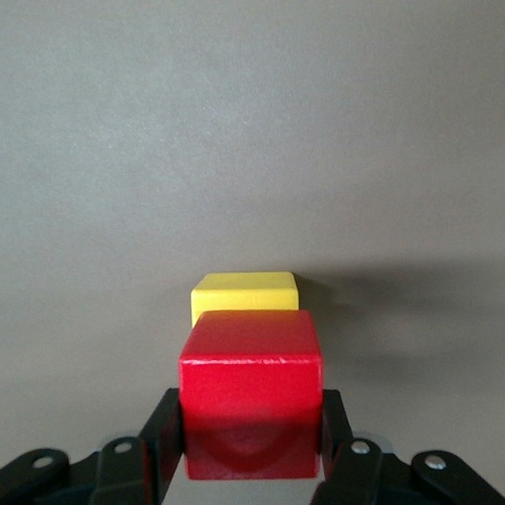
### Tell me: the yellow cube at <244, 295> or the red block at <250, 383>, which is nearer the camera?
the red block

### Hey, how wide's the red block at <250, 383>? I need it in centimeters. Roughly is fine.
5 cm

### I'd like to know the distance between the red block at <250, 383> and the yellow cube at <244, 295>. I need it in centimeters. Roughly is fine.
5 cm

